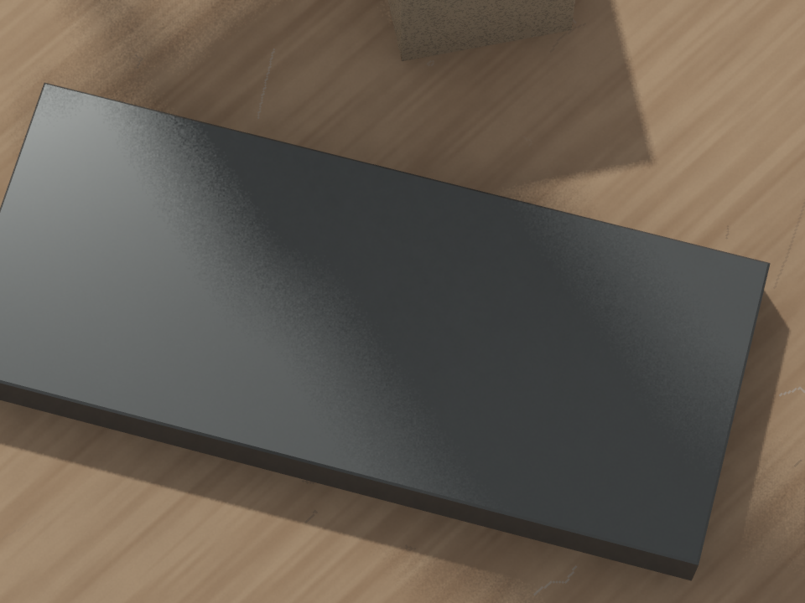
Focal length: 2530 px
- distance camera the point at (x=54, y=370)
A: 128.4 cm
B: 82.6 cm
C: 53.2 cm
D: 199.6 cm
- B: 82.6 cm
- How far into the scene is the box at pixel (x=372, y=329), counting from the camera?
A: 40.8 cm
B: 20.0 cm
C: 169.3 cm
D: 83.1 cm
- D: 83.1 cm
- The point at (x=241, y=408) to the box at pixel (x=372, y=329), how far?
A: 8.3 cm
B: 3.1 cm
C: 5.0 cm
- C: 5.0 cm
